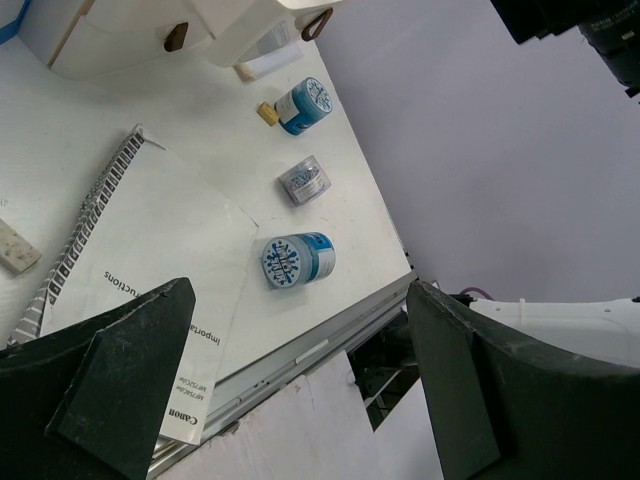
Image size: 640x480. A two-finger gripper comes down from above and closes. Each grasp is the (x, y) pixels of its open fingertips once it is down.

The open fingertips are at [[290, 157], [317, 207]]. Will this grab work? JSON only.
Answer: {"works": true}

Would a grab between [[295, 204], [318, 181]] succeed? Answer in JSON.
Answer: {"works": true}

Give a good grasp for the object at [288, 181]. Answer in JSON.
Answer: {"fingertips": [[288, 161], [315, 205]]}

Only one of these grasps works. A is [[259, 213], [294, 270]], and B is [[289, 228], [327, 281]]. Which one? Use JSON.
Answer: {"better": "B", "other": "finger_hits_object"}

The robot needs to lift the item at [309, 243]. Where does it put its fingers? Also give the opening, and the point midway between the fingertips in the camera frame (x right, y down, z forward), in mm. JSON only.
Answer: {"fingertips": [[293, 228], [307, 295]], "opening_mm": 87, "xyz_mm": [-15, 21, 492]}

